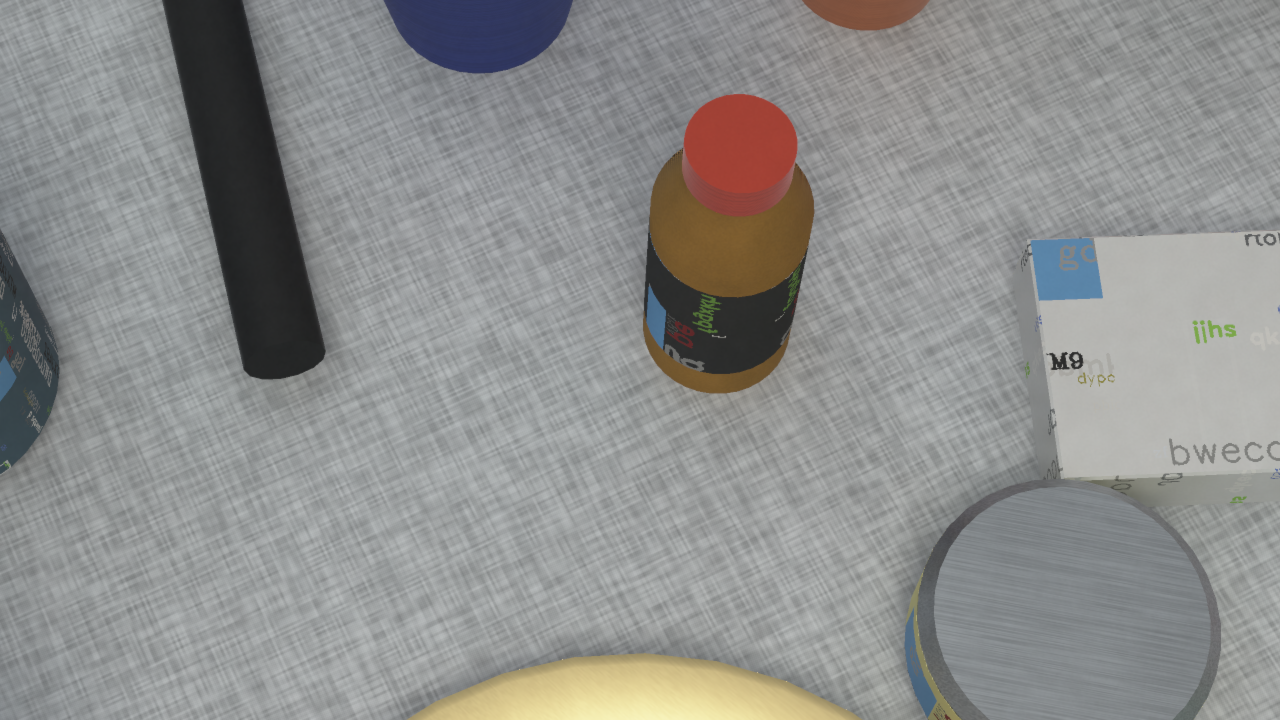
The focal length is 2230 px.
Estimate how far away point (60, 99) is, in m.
0.72
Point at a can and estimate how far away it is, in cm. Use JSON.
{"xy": [1062, 612], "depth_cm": 61.8}
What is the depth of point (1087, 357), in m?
0.66
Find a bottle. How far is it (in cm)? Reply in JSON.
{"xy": [727, 247], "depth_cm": 60.1}
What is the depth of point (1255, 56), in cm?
73.5
